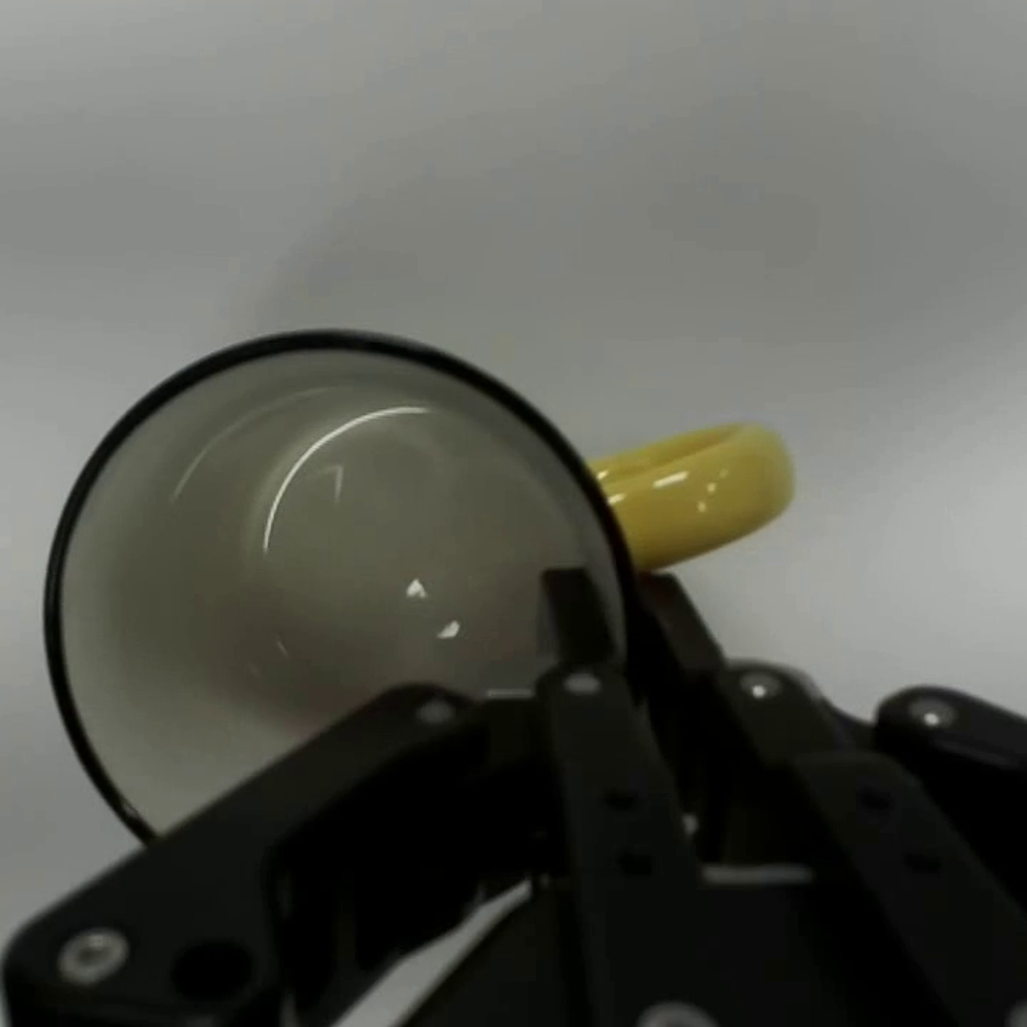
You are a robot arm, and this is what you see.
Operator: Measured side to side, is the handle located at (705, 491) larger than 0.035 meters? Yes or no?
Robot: No.
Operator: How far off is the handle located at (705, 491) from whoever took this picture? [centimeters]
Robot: 17.7 centimeters.
